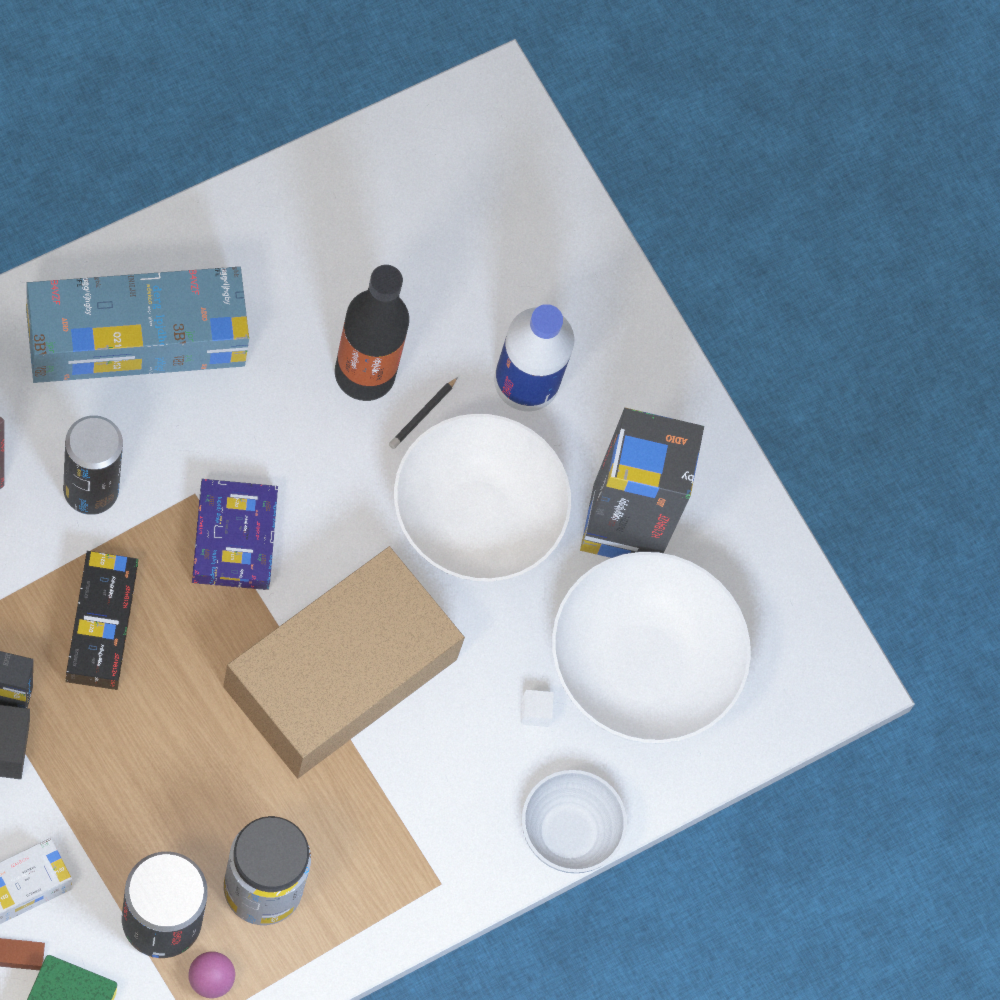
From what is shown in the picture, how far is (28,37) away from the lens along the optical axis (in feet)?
16.339

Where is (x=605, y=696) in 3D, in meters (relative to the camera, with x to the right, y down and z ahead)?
(0.100, 0.187, 3.836)

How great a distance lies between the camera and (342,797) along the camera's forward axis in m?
3.777

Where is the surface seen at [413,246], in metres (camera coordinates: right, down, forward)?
(-0.085, -0.250, 3.977)

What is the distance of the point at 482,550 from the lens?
3.873 meters

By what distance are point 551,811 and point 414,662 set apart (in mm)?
194

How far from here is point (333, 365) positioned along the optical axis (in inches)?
154.52

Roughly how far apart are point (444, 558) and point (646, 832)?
1.064ft

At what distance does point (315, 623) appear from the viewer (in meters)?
3.757

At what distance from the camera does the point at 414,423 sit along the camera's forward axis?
3.906 meters

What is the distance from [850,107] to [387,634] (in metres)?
1.555

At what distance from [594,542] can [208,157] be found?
126.8 centimetres

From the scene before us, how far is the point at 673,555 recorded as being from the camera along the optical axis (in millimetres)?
3839

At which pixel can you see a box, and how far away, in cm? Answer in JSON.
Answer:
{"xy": [642, 485], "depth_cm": 370.0}

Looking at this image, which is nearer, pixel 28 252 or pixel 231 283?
pixel 231 283

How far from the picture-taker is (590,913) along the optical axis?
4.684 metres

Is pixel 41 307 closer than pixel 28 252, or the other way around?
pixel 41 307

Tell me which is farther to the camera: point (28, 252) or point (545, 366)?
point (28, 252)
